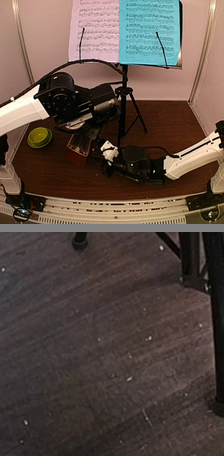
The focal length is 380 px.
Question: How far off is the spot at x=103, y=326 from whoever took this picture (cm)? Just the number.
Answer: 42

Question: How much distance separates the camera from the spot at x=42, y=373 (cm)? Just the number.
Answer: 42

Question: Where along the depth axis is the spot at x=175, y=288, counting from the camera (cm)? Just the number.
Answer: 42

Question: At what distance from the camera does the spot at x=139, y=414 appear (cm)? Just the number.
Answer: 38

Question: Would you say the spot at x=14, y=308 lies more than 30 cm from where the camera is?
Answer: Yes

Question: The spot at x=162, y=331: more than 30 cm from the lens or not?
Answer: Yes

Question: Estimate how far the spot at x=175, y=288 lies from the spot at x=162, y=331 in the physical scene. Report lengths in cm. Just the number.
Answer: 5

